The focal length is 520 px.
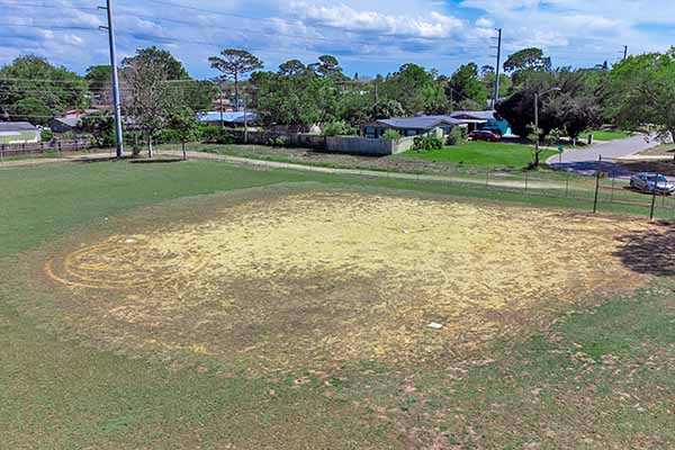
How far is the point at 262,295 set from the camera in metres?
16.7

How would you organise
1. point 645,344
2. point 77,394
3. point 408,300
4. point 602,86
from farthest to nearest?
point 602,86 > point 408,300 > point 645,344 > point 77,394

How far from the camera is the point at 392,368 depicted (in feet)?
39.6

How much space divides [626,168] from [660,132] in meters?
3.98

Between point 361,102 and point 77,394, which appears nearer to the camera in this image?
point 77,394

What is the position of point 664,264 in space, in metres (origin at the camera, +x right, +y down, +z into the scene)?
(12.36, 1.51, 19.72)

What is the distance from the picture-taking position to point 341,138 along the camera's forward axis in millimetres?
57031

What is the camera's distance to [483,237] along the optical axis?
23.3 m

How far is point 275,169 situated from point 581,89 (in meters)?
39.4

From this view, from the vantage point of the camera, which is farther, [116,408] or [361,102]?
[361,102]

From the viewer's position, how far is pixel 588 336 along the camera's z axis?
1366 centimetres

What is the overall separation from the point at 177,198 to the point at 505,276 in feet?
70.4

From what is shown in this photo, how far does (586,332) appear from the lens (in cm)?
1394

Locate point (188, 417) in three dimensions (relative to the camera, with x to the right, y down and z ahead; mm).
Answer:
(-2878, 3725, 10062)

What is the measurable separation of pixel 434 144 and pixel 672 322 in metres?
43.7

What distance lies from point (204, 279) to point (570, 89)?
57.5 meters

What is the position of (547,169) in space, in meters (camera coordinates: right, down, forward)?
(18.23, -4.84, 45.28)

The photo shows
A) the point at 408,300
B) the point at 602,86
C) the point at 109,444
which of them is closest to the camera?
the point at 109,444

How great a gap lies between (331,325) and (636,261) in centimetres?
1304

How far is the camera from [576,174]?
42.6 meters

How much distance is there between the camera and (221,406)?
10.4 metres

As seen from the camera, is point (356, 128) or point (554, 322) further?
point (356, 128)

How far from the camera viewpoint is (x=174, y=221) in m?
26.5
